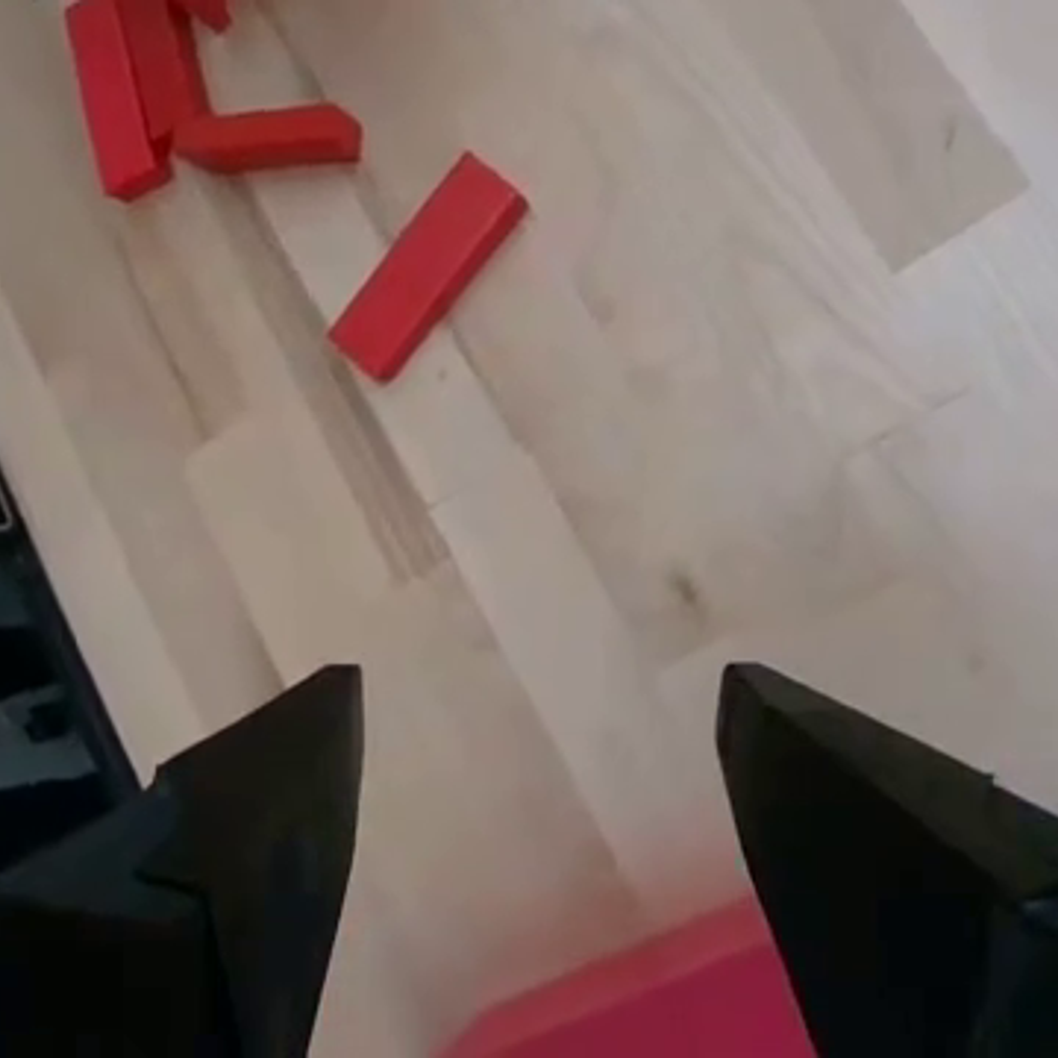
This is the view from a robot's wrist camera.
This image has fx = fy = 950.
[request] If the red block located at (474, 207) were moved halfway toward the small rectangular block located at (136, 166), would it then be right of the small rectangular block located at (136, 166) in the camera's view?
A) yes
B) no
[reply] A
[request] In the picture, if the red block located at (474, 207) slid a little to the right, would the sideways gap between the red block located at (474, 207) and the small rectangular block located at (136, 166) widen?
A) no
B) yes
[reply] B
